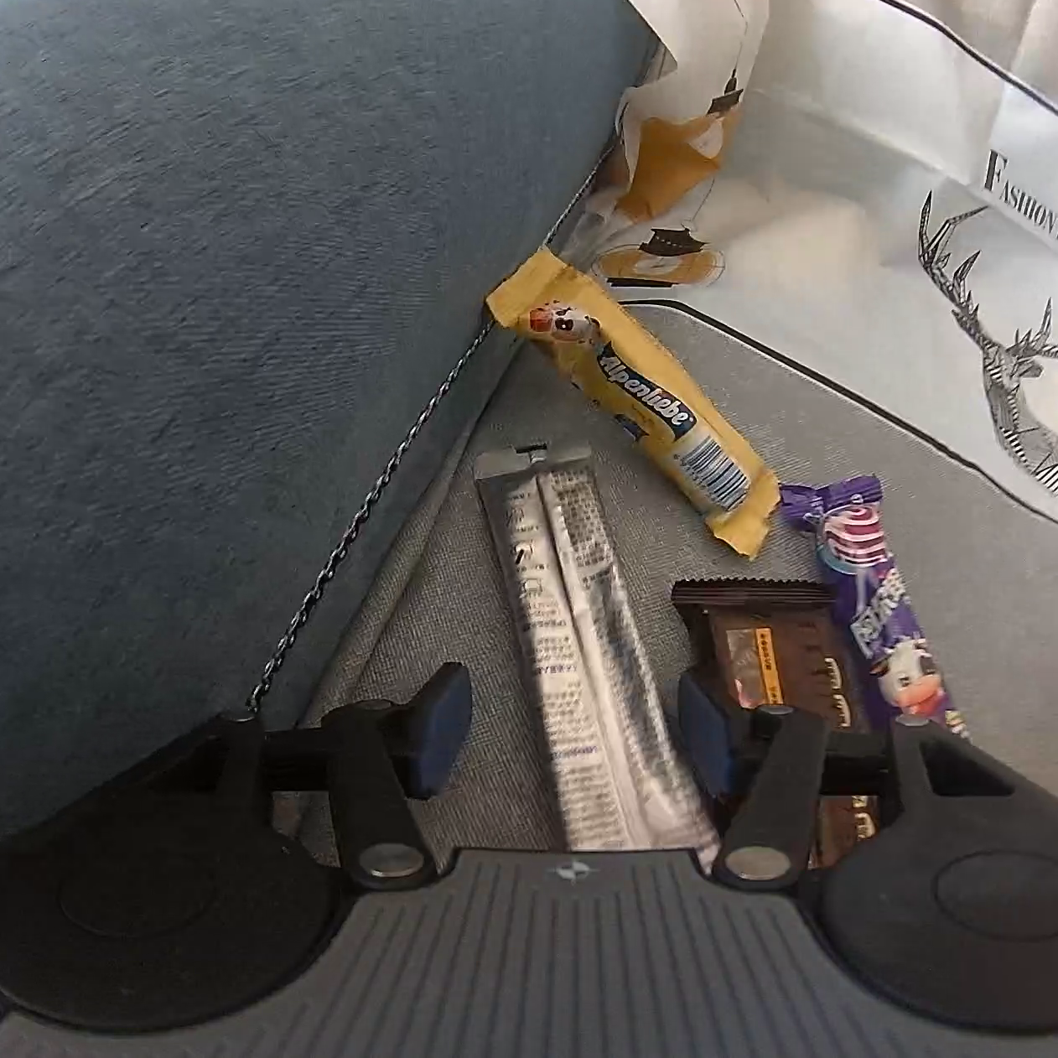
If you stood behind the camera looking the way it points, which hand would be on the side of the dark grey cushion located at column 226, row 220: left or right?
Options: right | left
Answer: left
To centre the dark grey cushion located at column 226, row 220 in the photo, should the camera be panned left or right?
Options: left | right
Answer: left
